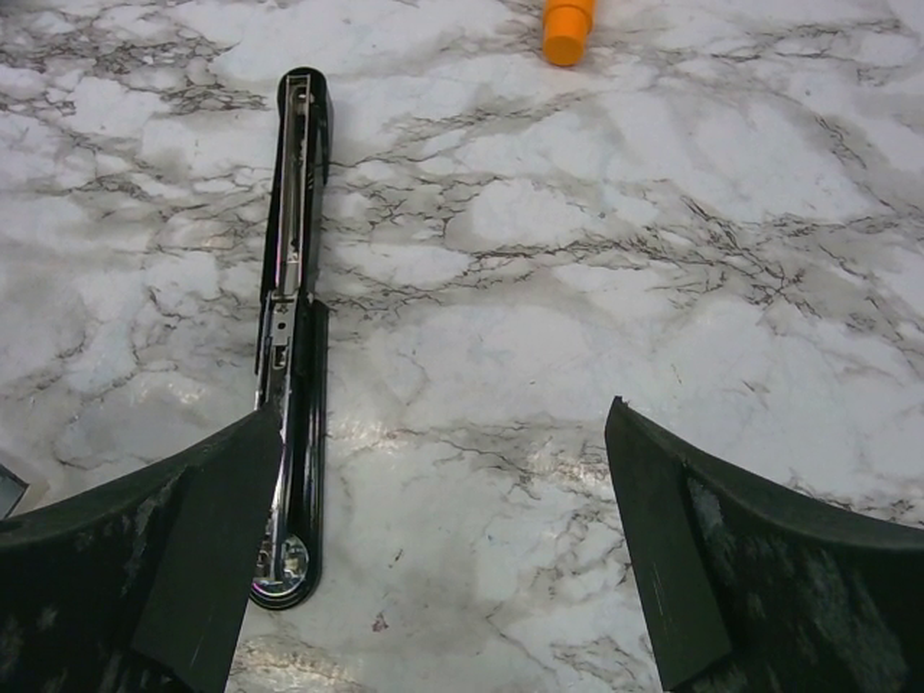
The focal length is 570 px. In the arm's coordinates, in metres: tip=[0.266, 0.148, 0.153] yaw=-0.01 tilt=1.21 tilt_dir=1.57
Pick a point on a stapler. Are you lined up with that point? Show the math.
Stapler: at (289, 360)
Going straight down, the gripper lands at: (463, 483)
Offset right in the image ≈ -0.083 m
Offset up in the image ≈ 0.056 m
Image right, in the arm's axes = (cos(yaw), sin(yaw)) = (cos(-0.01), sin(-0.01)) = (1.000, -0.010)
Image up, in the arm's axes = (-sin(yaw), cos(yaw)) = (0.010, 1.000)
Move = offset right × image right + offset up × image up = -0.083 × (1.000, -0.010) + 0.056 × (0.010, 1.000) = (-0.082, 0.057) m
New position = tip + move = (0.266, 0.148) + (-0.082, 0.057) = (0.184, 0.205) m
Distance to move = √((-0.082)² + 0.057²) = 0.100 m
Lined up (within 0.02 m)? 0.100 ≥ 0.02, so no
